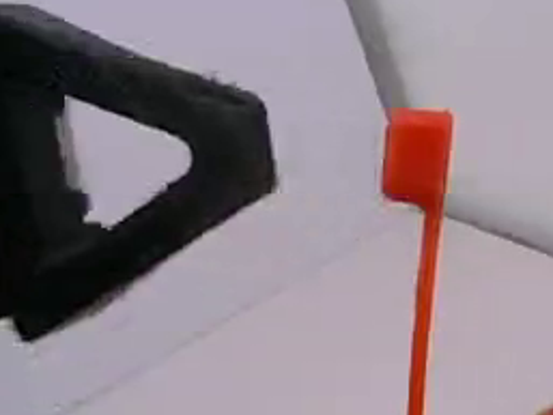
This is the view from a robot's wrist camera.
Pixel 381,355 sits 0.725 m from the camera.
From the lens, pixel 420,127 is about 0.081 m away.
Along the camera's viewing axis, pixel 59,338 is 0.845 m out.
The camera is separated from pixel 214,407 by 0.757 m.
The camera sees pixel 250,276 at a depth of 0.909 m.
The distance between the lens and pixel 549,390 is 0.595 m.
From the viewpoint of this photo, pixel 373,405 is 0.664 m away.
